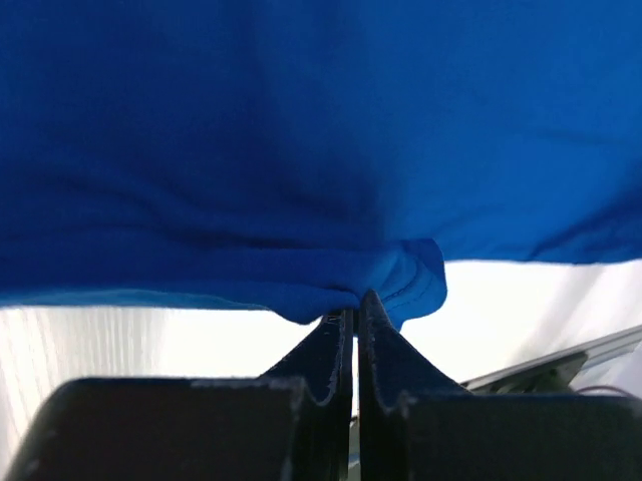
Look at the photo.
[INFO] pixel column 73, row 162 observed depth (mm): 175
[INFO] less depth (pixel column 92, row 248 vs pixel column 102, row 47): pixel column 102, row 47
[INFO] depth order pixel column 62, row 416 vs pixel column 122, row 256 - farther: pixel column 122, row 256
[INFO] pixel column 102, row 47 distance from pixel column 73, row 162 (mm): 45
